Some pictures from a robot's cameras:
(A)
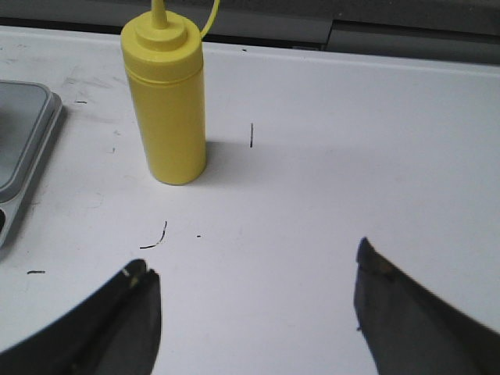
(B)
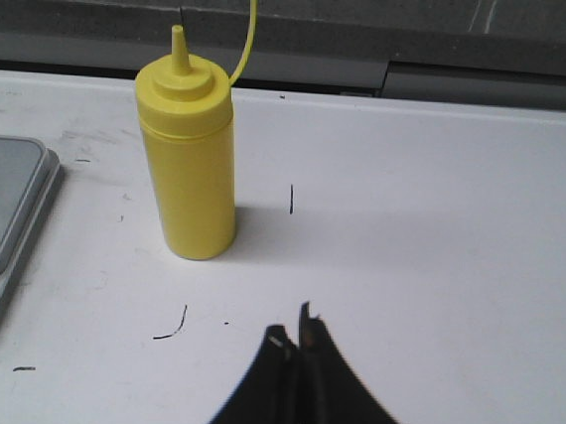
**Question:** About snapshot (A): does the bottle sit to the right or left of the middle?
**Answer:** left

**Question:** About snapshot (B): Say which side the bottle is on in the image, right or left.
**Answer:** left

